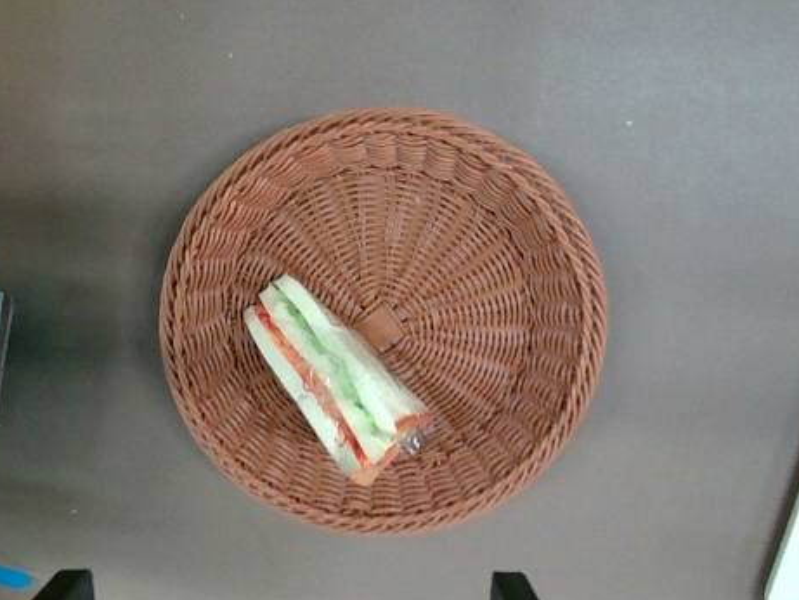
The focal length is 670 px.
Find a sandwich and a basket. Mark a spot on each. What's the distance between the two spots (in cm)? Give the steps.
Sandwich: pixel (340, 378), depth ≈ 41.6 cm
Basket: pixel (482, 254), depth ≈ 46.5 cm
Offset across the image ≈ 13.0 cm
Depth offset = 46.5 - 41.6 = 4.9 cm
Total distance = sqrt(offset across the image^2 + depth offset^2) = sqrt(13.0^2 + 4.9^2) = 13.9 cm
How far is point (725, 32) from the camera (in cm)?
42.9
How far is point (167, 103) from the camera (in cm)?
45.5
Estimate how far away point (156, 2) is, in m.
0.435
